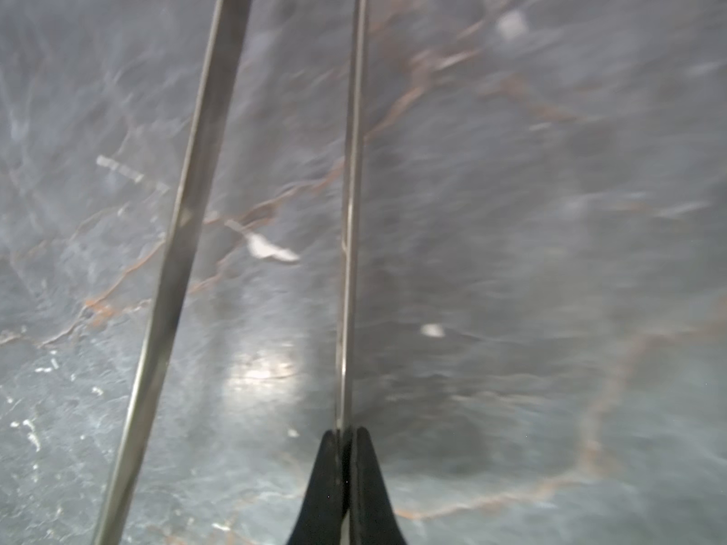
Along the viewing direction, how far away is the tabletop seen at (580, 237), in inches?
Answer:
Roughly 3.5 inches from the viewpoint.
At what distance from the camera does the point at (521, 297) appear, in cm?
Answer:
Looks like 9.2 centimeters.
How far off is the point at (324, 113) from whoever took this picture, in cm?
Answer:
It's 8.5 centimeters away.
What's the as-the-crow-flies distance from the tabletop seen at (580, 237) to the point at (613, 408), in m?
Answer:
The distance is about 0.050 meters.
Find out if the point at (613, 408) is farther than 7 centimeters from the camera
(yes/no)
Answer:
yes
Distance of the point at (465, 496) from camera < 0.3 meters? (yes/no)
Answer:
yes
